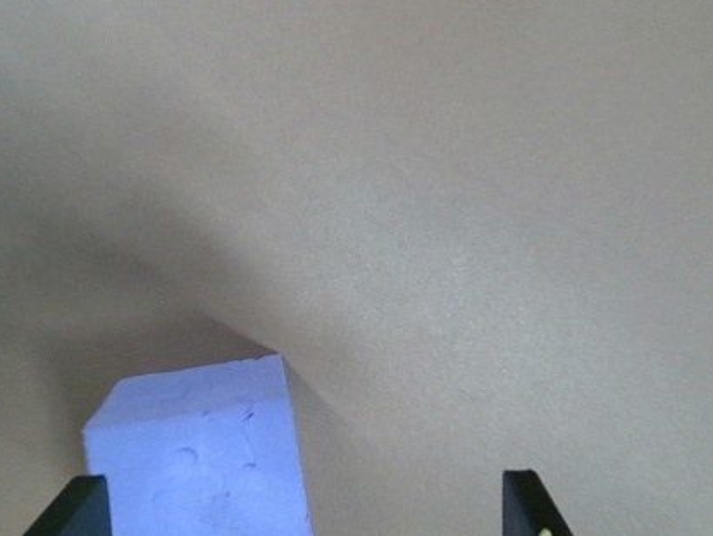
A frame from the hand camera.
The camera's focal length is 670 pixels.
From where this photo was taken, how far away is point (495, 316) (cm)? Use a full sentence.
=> The range from the camera to point (495, 316) is 27.7 cm.
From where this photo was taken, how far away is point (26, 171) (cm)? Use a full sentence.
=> From the viewpoint of this photo, point (26, 171) is 24.3 cm away.
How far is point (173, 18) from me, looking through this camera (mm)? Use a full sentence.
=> The range from the camera to point (173, 18) is 246 mm.
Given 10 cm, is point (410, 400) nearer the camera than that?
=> No.
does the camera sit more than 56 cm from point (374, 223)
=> No.
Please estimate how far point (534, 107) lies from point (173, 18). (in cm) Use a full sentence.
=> Point (173, 18) lies at a distance from point (534, 107) of about 14.8 cm.
